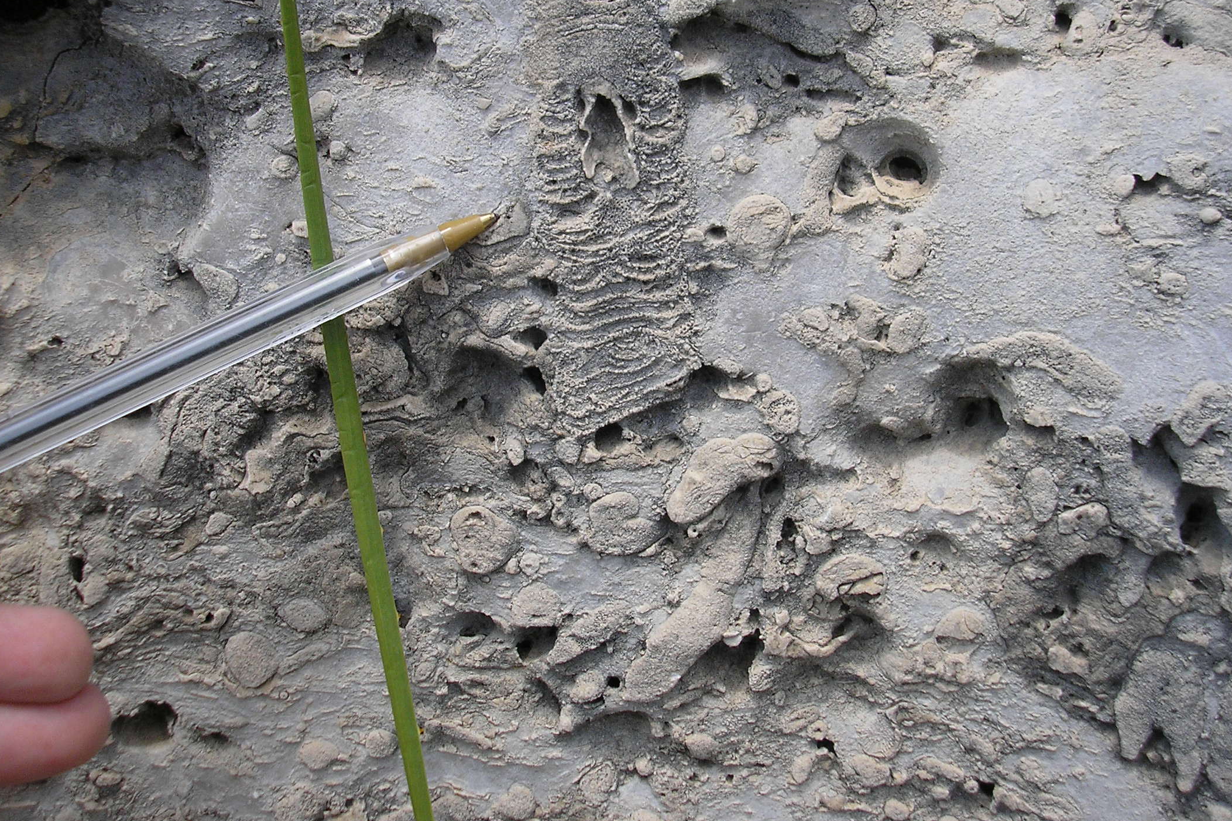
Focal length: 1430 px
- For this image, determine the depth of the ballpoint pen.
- Its depth is about 25.7 centimeters.
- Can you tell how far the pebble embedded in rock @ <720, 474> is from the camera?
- The depth is 28.2 centimeters.
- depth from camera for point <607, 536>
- Somewhere near 28.5 centimeters.
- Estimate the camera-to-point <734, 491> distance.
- I'd estimate 28.7 centimeters.
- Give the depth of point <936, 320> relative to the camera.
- I'd estimate 27.7 centimeters.
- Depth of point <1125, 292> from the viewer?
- Its depth is about 26.9 centimeters.
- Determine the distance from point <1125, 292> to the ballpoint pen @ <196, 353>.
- Estimated: 17.2 centimeters.
